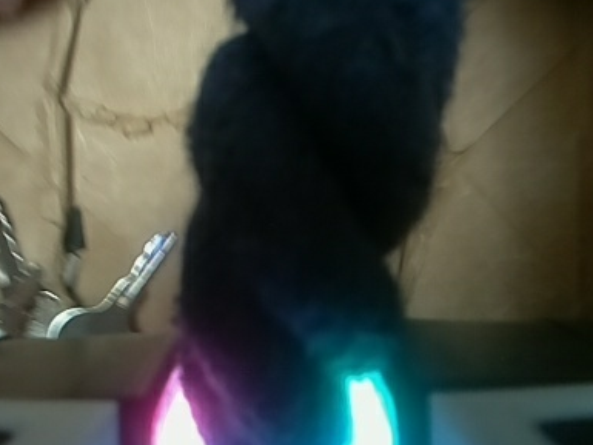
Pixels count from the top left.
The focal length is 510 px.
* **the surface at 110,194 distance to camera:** 16 cm
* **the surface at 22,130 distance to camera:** 15 cm
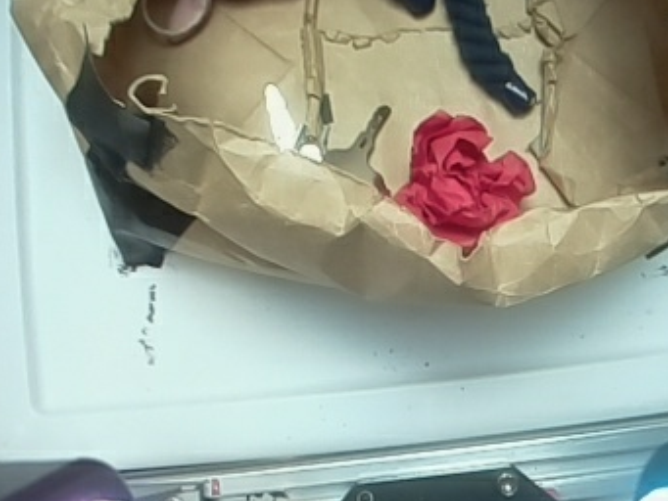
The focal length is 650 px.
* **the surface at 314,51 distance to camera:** 32 cm
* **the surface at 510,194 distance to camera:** 27 cm
